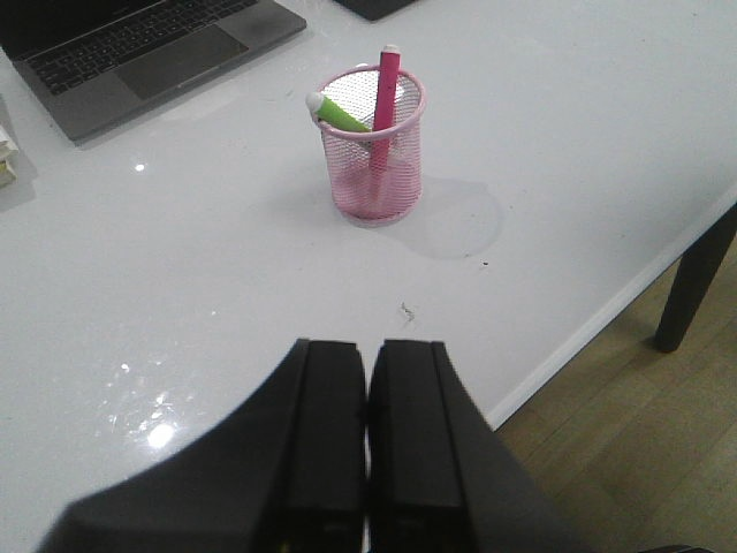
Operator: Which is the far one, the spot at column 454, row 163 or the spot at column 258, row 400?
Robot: The spot at column 454, row 163 is farther.
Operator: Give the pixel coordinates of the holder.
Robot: column 371, row 173
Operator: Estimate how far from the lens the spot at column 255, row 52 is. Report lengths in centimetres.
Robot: Around 66 cm.
